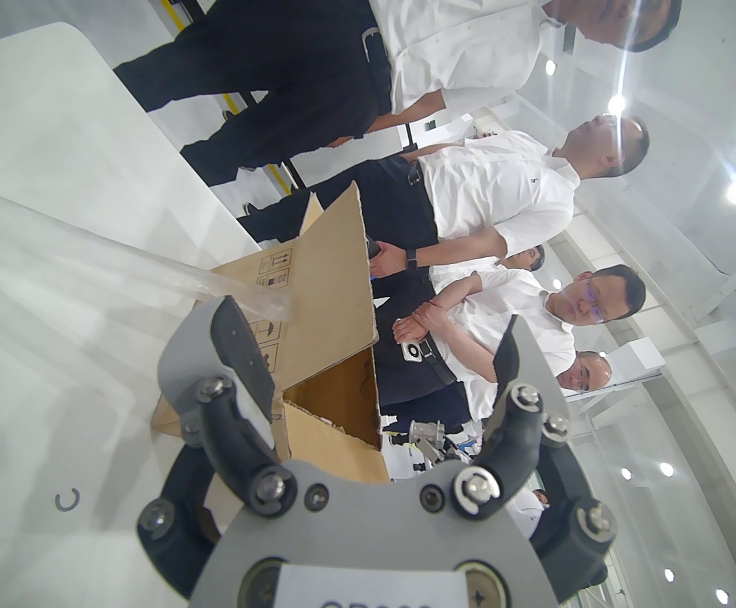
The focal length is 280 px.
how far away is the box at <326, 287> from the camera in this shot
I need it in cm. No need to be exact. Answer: 28 cm
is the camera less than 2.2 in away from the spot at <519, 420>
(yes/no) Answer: No
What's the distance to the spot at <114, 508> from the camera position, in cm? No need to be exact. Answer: 23 cm
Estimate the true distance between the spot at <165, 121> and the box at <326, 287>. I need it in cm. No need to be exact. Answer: 160 cm
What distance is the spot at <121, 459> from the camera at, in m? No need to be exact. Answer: 0.25 m
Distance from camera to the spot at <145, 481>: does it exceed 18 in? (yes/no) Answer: No
